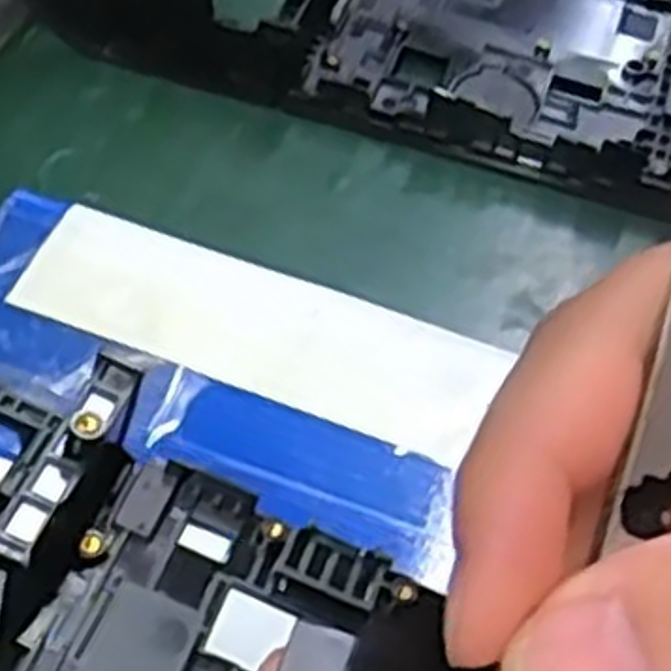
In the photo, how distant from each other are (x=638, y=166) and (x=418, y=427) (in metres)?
0.087

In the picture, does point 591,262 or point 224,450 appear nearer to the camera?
point 224,450

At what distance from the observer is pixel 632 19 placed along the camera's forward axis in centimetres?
32.2

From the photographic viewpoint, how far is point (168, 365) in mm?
254

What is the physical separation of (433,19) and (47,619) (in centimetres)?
21.1

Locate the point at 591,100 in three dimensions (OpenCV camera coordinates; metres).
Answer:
(0.064, -0.059, 0.304)

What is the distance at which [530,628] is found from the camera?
0.135m

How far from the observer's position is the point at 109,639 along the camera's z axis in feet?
0.505

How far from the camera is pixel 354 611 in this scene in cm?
16.5

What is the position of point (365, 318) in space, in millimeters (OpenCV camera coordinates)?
(7, -4, 263)

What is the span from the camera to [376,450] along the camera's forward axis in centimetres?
24.5

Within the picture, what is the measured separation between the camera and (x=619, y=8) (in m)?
0.322

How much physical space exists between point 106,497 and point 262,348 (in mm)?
97

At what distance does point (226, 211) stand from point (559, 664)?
0.566 ft

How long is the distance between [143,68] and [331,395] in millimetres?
108

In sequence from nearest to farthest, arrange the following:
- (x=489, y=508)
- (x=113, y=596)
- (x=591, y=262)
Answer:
(x=489, y=508) → (x=113, y=596) → (x=591, y=262)

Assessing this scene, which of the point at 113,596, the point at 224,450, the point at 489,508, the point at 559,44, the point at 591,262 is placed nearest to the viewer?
the point at 489,508

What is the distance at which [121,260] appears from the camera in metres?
0.271

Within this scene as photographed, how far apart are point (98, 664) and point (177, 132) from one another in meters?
0.176

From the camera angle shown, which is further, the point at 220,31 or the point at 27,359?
the point at 220,31

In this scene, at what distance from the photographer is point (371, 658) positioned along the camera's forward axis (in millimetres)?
161

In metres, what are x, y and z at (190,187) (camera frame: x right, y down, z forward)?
(-0.034, -0.035, 0.291)
